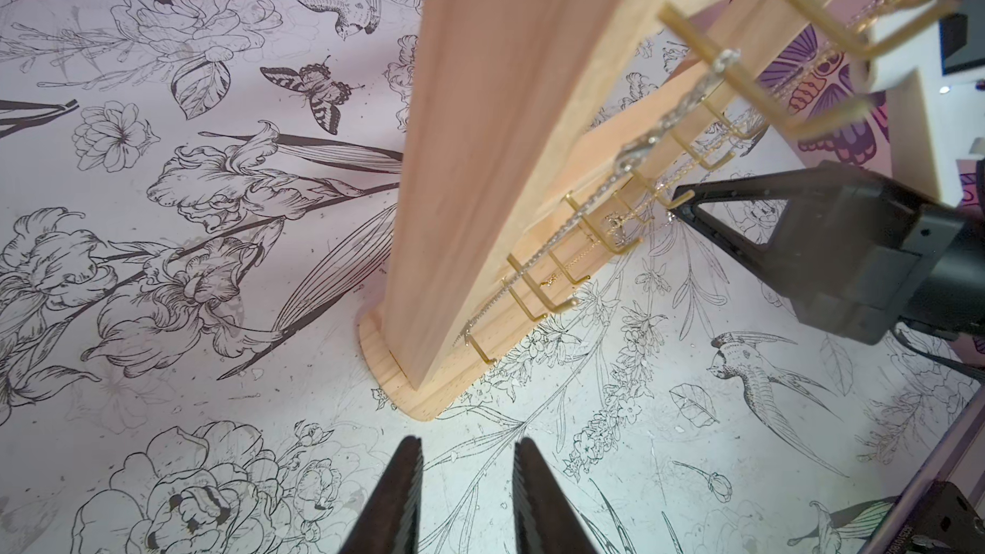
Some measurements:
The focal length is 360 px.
Operator: You're trying to reach the light wooden stand at pixel 539,7. Move left or right?
Robot: right
Operator: How far forward must the end effector still travel before its fingertips come level with the light wooden stand at pixel 539,7? [mm] Digits only.
Robot: 12
Operator: How much up-down offset separates the light wooden stand at pixel 539,7 from the TCP's approach line in the tool frame? [mm] Digits only. Count down as positive.
Robot: -95
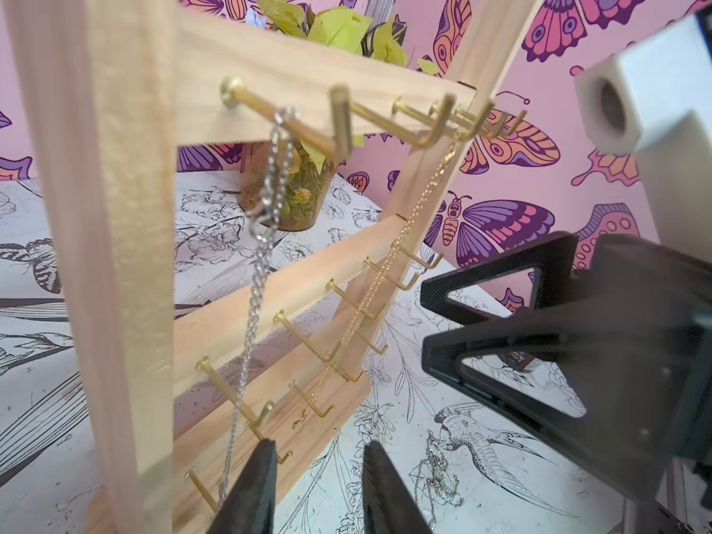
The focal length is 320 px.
Operator: You're trying to reach the hook at pixel 234,93. Move left or right?
Robot: left
Operator: How far forward must the end effector still travel before its fingertips come level with the hook at pixel 234,93? [mm] Digits only.
Robot: 10
Operator: How much up-down offset separates the hook at pixel 234,93 from the TCP's approach line in the tool frame? [mm] Digits only. Use signs: + is down.
Robot: -90
